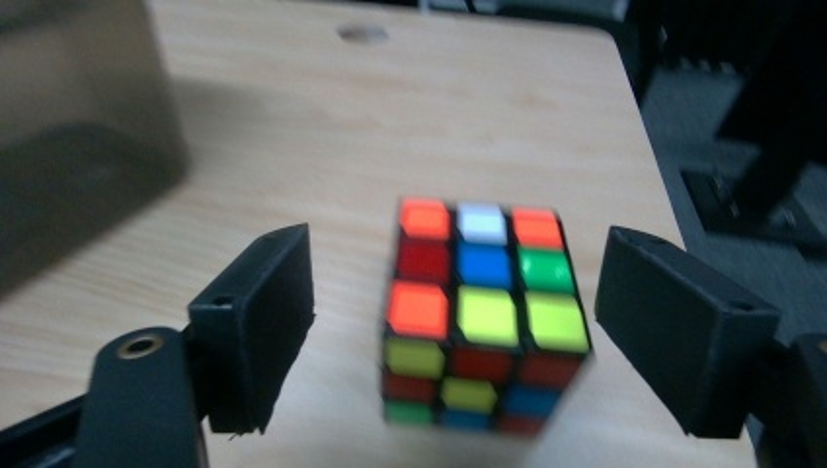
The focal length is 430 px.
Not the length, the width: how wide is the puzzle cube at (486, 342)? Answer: about 52 mm
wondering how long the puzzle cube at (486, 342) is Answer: about 75 mm
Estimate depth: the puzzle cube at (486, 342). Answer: about 108 mm
